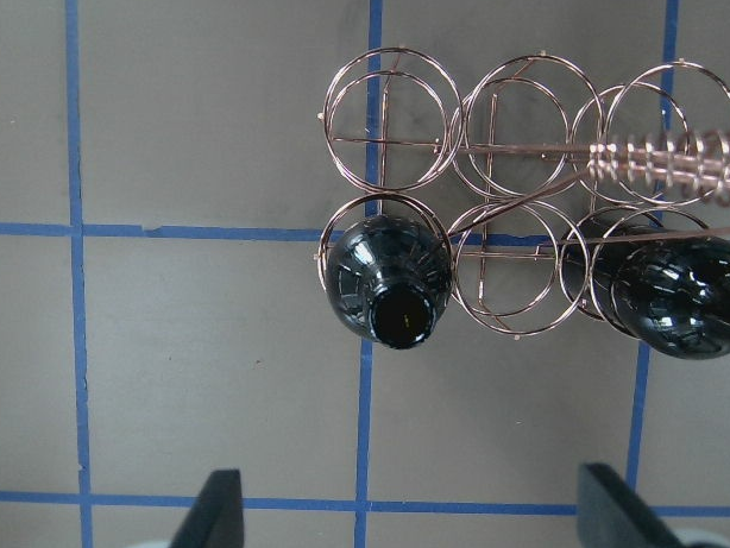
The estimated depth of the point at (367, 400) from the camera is 48 cm.
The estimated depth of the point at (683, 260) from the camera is 29 cm.
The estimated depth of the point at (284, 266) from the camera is 46 cm.
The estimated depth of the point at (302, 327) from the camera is 47 cm.
